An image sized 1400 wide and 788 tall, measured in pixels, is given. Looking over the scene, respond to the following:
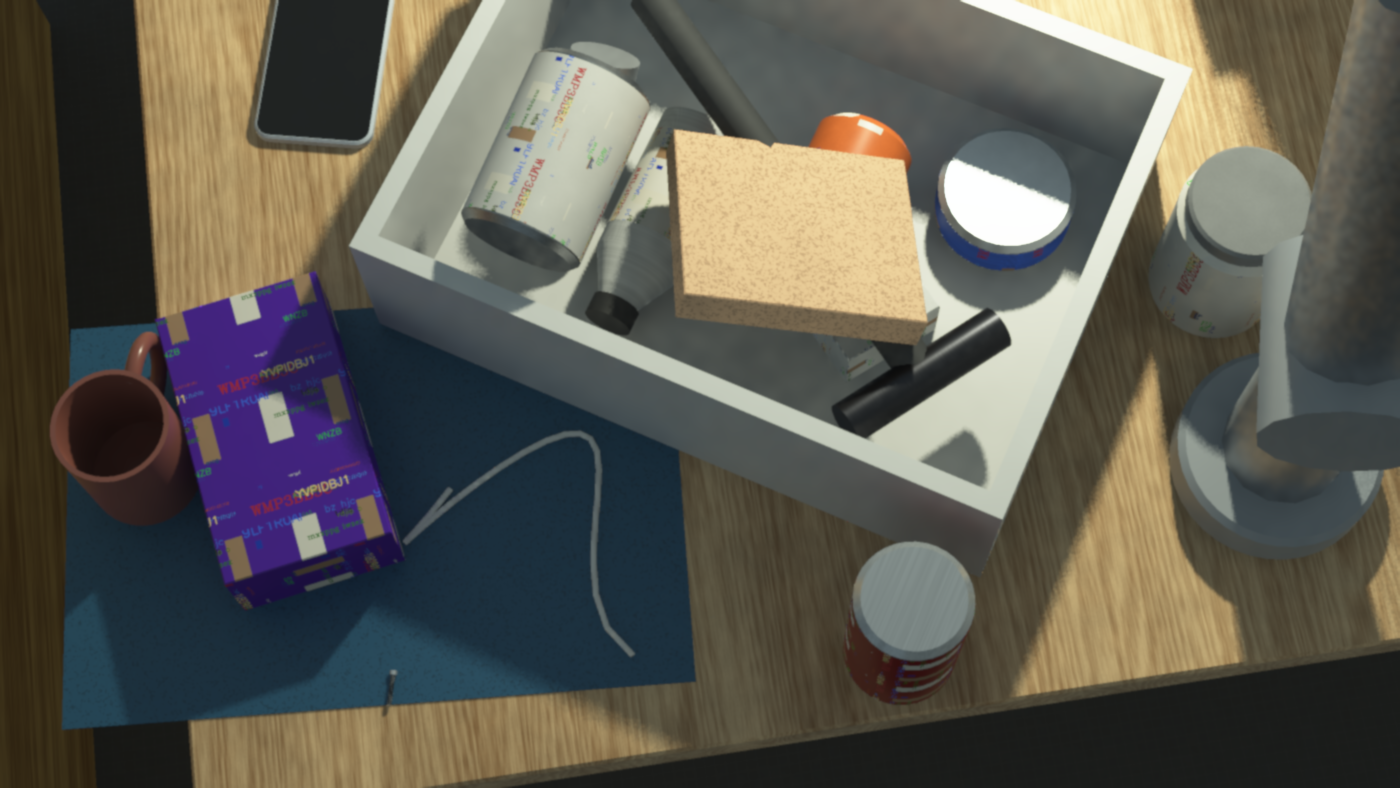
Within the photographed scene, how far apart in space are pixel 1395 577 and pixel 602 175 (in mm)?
525

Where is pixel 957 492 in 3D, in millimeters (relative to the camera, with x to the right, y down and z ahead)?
(141, 54, 1242)

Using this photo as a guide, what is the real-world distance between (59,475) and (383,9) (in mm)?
704

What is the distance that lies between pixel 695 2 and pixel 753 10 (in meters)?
0.041

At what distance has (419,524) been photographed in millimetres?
1362

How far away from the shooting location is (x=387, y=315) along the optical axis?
4.553 ft

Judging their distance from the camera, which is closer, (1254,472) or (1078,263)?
(1254,472)

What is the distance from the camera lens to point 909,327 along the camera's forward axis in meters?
1.295

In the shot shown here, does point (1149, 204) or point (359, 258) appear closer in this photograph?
point (359, 258)

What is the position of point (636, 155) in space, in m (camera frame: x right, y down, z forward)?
(-0.040, -0.151, 1.443)

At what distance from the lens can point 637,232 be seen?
1.366 m

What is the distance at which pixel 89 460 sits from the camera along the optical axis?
1366mm

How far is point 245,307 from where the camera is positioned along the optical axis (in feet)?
4.429

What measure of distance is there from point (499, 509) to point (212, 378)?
0.186 meters

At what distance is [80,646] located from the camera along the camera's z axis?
134.3cm

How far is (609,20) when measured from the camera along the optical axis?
4.843 ft

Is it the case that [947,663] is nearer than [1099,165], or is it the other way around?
[947,663]
